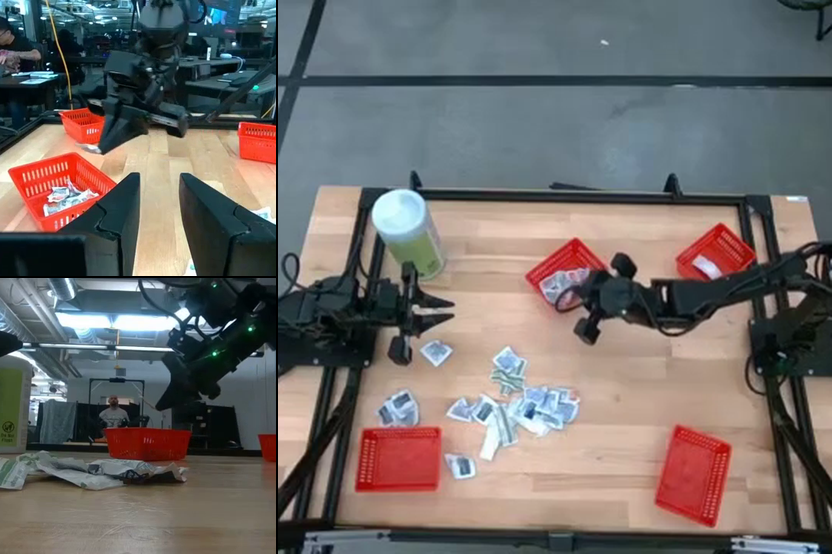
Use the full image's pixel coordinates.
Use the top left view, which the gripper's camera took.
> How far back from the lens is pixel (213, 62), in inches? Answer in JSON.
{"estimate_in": 50.3}
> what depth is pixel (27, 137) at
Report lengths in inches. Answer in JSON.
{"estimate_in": 26.4}
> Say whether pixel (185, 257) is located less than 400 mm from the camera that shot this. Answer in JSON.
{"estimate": true}
